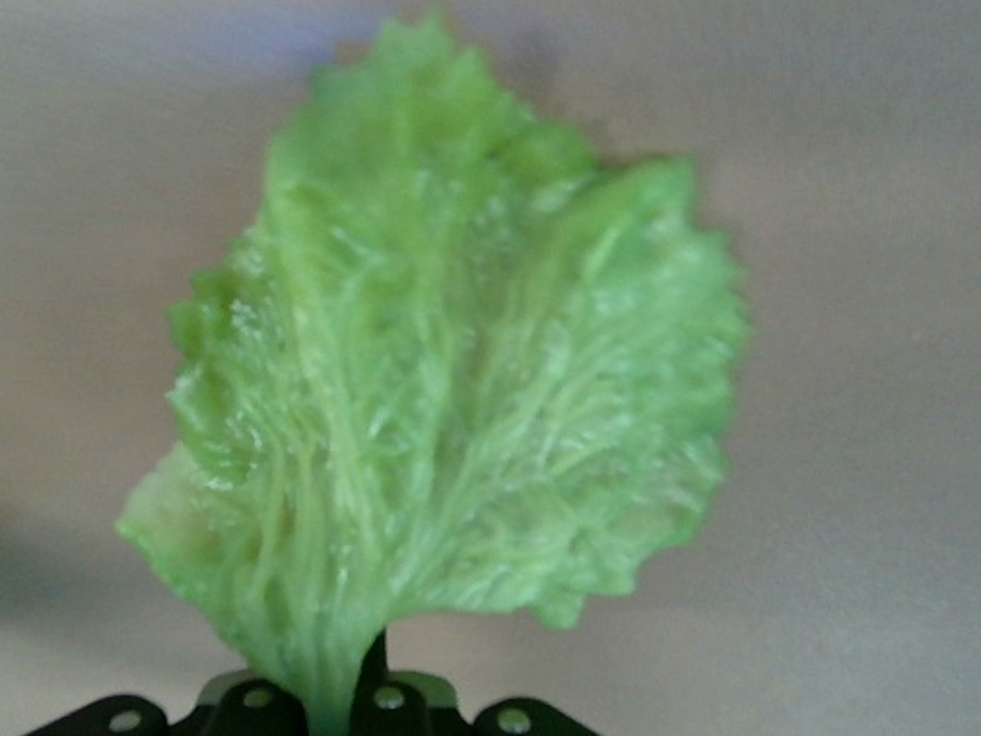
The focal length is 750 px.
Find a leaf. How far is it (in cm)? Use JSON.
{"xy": [445, 385], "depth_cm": 12.2}
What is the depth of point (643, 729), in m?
0.187
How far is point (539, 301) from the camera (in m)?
0.120
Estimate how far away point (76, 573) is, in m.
0.182
